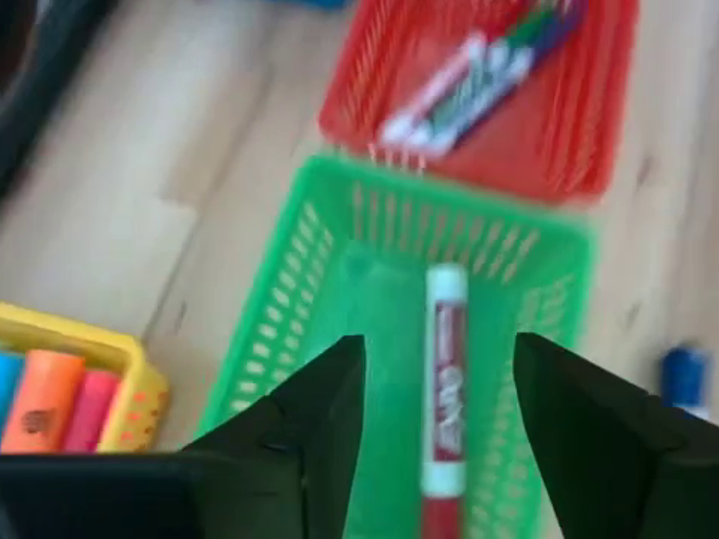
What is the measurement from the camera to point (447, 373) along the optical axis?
0.624 feet

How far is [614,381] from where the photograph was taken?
0.253 feet

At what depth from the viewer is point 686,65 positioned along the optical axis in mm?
249

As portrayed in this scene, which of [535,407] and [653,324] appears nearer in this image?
[535,407]

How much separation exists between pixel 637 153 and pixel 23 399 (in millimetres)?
293

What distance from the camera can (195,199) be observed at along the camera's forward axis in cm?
24.8

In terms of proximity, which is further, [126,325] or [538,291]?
[126,325]

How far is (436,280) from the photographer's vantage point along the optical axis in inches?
8.06

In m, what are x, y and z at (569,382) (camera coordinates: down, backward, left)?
(0.019, -0.077, -0.035)

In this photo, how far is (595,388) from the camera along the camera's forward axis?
0.074 meters

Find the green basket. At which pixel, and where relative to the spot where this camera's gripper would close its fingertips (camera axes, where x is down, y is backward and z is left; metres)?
(337,285), offset (-0.013, -0.120, 0.029)

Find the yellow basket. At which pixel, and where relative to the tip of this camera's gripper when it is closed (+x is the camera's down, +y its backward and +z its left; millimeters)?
[21, 388], offset (25, -84, 146)

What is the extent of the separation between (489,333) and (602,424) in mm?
153

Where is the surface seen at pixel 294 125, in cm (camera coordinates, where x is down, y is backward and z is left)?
(-7.5, -25.5, 3.3)

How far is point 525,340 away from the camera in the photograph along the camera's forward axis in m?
0.099

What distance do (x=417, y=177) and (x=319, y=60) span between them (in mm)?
122

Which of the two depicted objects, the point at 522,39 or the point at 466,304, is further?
the point at 522,39

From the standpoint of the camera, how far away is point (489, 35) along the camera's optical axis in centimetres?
25.8

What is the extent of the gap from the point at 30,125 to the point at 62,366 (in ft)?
0.455
